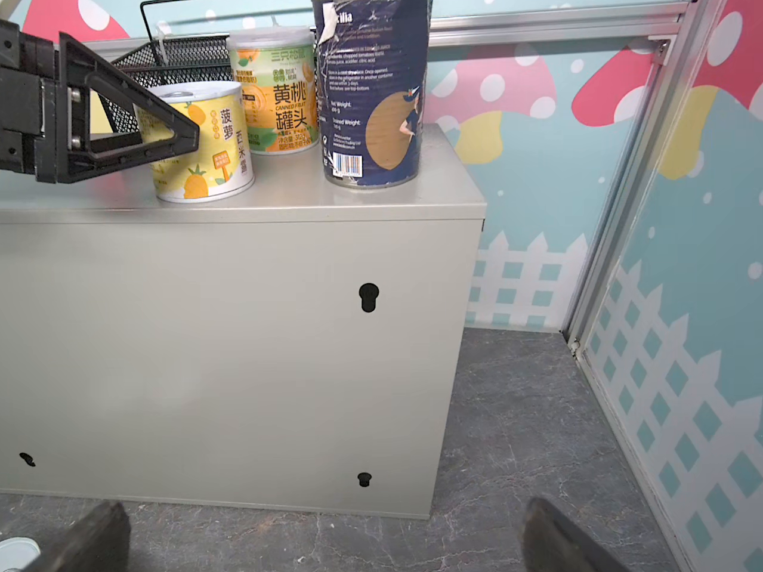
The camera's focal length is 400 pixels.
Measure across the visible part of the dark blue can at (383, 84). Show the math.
Real span ≈ 6.9 cm
Endpoints: (317, 88), (424, 83)
Span in pixels = √((424 − 317)² + (88 − 83)²) = 107 px
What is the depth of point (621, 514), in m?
0.446
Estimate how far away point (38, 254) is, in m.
0.302
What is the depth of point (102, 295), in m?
0.318
